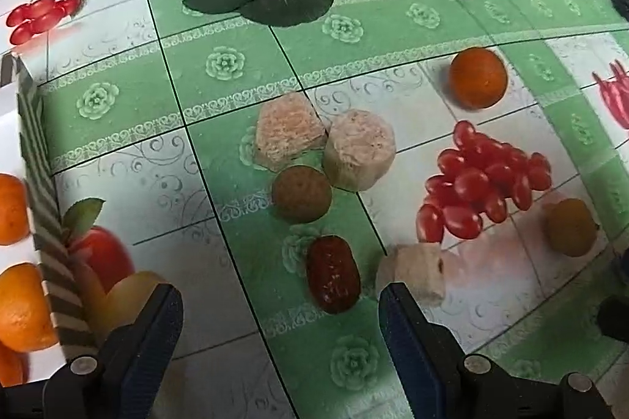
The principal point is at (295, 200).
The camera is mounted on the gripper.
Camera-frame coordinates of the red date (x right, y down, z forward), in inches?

(0.7, 1.1, 5.2)

